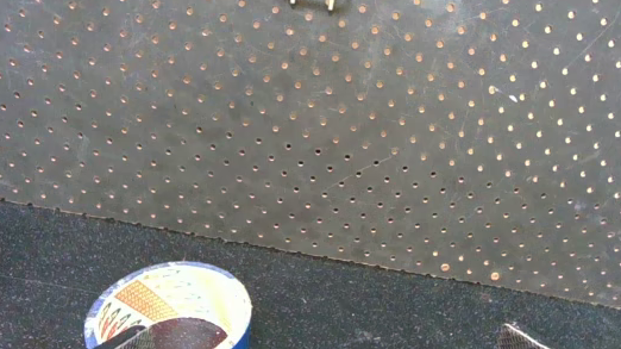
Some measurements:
Which horizontal way, in image terms, does the tape roll need to be moved to align with the gripper?
Answer: right
Is the pegboard at (444,136) to the right of the robot's fingers? Answer yes or no.
Answer: yes
To reach the pegboard at (444,136) in this image, which way should the tape roll go vertically?
Answer: up
